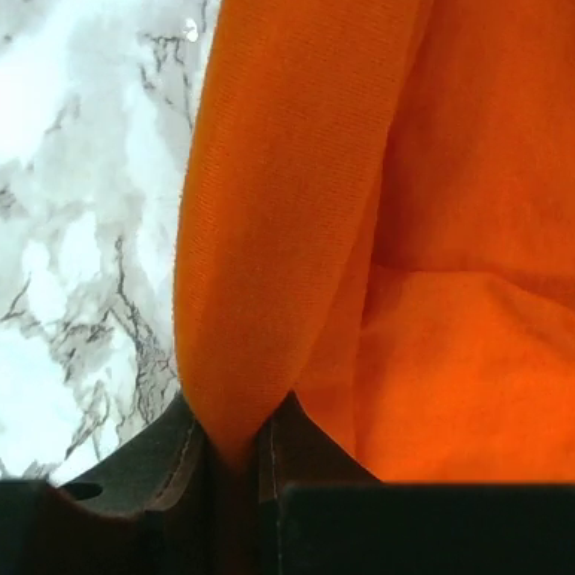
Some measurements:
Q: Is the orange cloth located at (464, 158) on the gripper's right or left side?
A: Right
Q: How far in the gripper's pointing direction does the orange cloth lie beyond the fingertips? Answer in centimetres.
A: 4.4 cm
